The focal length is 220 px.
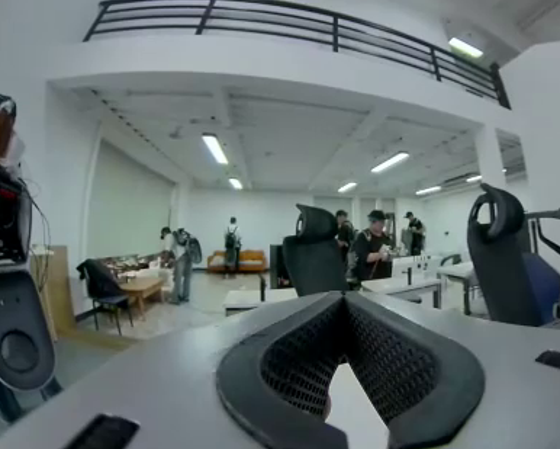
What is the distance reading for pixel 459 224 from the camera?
5.780 meters

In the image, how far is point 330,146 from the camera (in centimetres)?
360.0

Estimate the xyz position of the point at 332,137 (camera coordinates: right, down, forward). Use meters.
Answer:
(0.813, -1.391, 3.235)

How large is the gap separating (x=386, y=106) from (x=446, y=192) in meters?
6.033

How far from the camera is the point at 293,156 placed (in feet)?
13.885

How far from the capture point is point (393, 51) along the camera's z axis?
1888mm

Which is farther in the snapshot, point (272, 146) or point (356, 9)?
point (272, 146)

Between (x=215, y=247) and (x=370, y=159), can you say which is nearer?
(x=370, y=159)

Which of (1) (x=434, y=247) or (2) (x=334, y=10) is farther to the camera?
(1) (x=434, y=247)

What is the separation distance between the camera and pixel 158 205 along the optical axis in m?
5.152

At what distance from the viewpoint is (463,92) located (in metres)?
1.763

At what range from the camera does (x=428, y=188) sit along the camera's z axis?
18.474ft

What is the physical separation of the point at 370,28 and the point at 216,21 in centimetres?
189.4

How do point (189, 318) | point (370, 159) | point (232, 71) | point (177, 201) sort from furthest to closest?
point (177, 201) > point (370, 159) > point (189, 318) > point (232, 71)

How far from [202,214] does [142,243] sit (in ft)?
6.974

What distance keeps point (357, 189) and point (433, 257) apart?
10.534ft

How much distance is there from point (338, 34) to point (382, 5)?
1.376 meters

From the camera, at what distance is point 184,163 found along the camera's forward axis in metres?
5.157

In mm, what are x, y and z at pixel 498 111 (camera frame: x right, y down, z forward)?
(2999, -1511, 1807)

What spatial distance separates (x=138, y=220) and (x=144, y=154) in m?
1.262

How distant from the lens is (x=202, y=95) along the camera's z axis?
233.5 centimetres

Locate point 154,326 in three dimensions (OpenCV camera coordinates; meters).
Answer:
(-1.569, 1.264, 2.617)

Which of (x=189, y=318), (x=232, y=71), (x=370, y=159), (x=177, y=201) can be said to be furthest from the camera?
(x=177, y=201)
